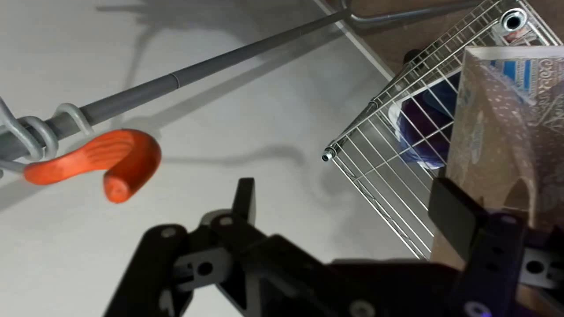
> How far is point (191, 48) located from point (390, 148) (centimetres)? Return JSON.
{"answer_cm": 67.6}
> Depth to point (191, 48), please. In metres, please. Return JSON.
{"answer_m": 0.837}
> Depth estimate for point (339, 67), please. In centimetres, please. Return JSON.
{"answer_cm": 126.0}
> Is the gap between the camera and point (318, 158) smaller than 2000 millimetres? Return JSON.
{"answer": true}
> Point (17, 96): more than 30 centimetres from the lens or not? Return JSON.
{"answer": true}
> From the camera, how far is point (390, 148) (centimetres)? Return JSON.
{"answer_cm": 105.8}
